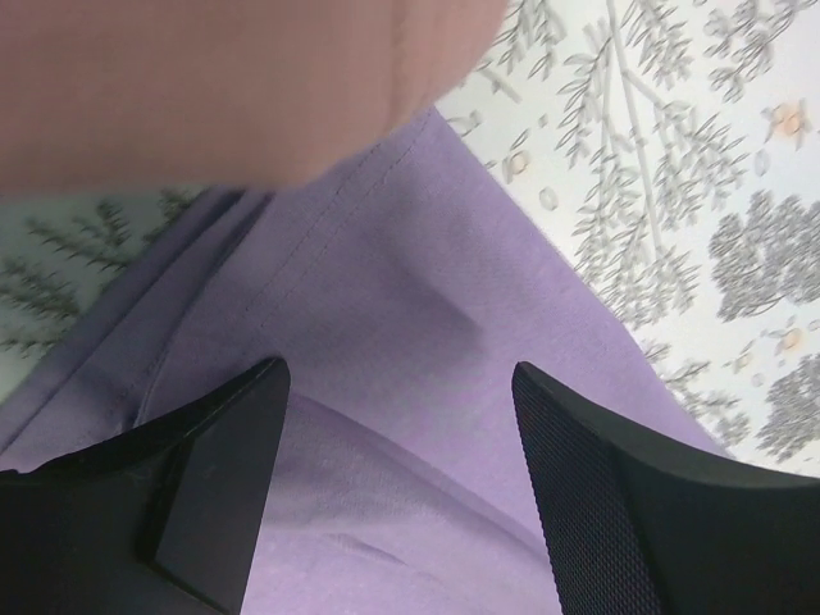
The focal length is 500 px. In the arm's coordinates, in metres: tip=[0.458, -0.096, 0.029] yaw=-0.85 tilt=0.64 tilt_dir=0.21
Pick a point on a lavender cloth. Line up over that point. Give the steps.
Lavender cloth: at (397, 278)
Going straight down, the gripper lands at: (384, 358)
Offset right in the image ≈ 0.004 m
Offset up in the image ≈ 0.026 m
Image right, in the arm's axes = (cos(yaw), sin(yaw)) = (cos(-0.85), sin(-0.85)) = (0.660, -0.751)
Image up, in the arm's axes = (-sin(yaw), cos(yaw)) = (0.751, 0.660)
Move = offset right × image right + offset up × image up = 0.004 × (0.660, -0.751) + 0.026 × (0.751, 0.660) = (0.022, 0.014) m
Target = tip + move = (0.458, -0.096) + (0.022, 0.014) = (0.480, -0.082) m
Length of the move = √(0.022² + 0.014²) = 0.026 m
Already lined up (within 0.02 m)? 0.026 ≥ 0.02, so no
